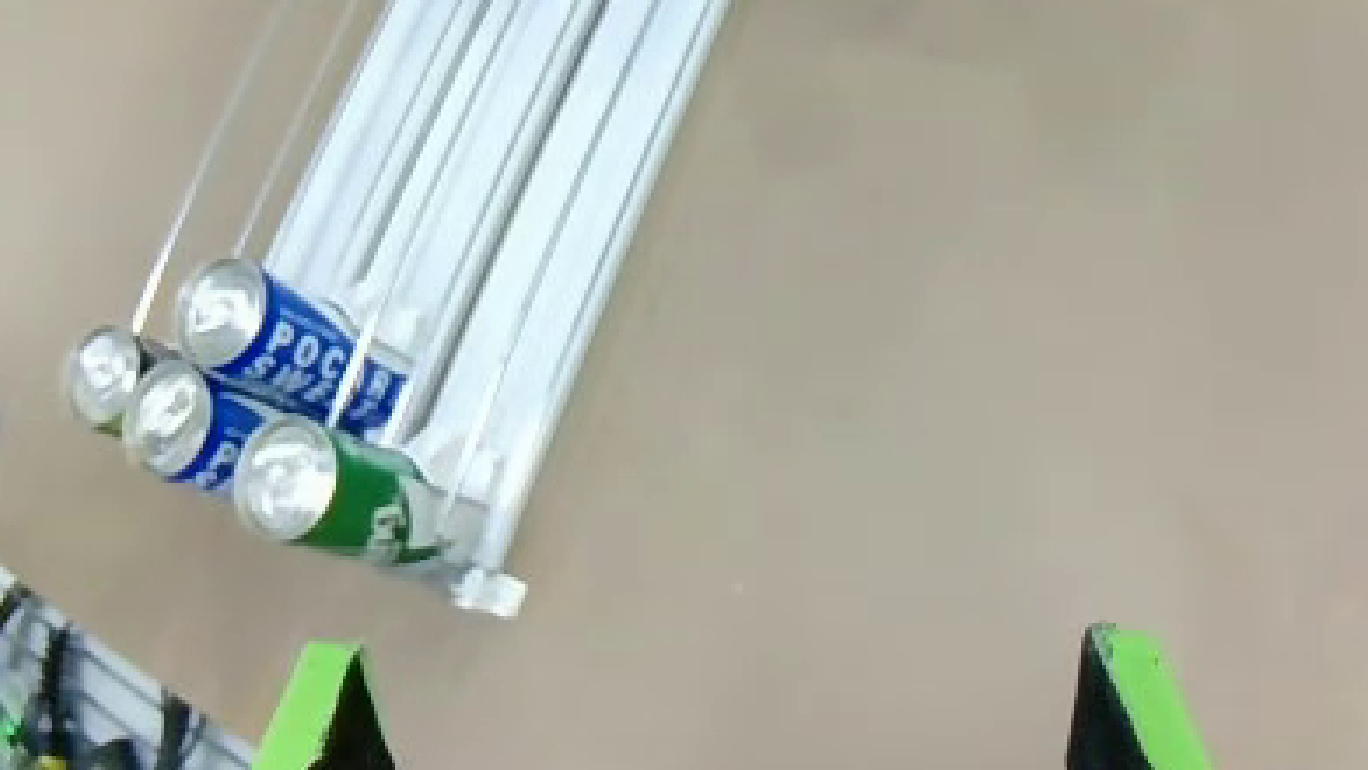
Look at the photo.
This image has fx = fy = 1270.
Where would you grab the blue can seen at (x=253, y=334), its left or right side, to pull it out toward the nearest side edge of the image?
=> Left
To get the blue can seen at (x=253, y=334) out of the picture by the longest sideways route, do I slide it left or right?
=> Right
